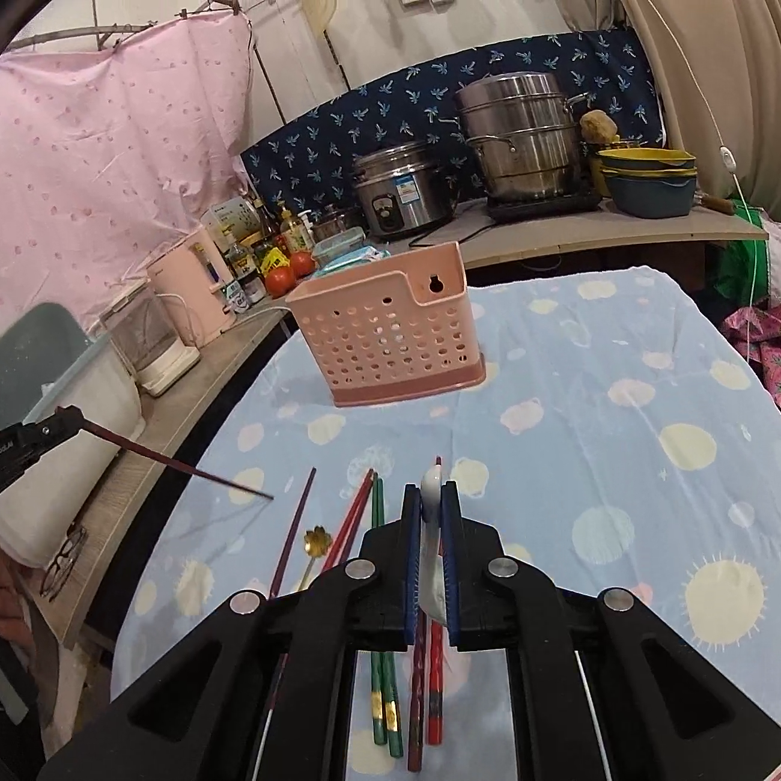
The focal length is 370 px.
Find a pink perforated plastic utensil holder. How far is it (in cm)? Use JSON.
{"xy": [387, 329], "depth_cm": 36.5}
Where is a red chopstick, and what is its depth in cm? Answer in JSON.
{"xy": [297, 519], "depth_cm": 32.0}
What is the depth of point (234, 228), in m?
1.043
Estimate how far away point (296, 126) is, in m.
0.951
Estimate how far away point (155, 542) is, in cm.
37.5
